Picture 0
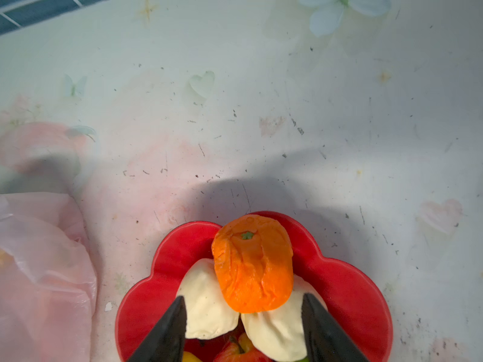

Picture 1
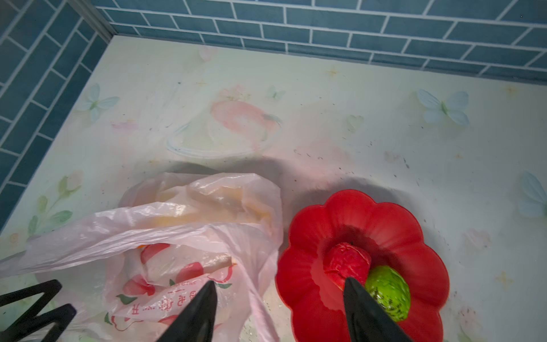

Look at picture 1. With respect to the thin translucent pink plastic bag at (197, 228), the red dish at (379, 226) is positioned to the right in the frame.
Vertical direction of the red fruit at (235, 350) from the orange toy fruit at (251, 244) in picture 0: down
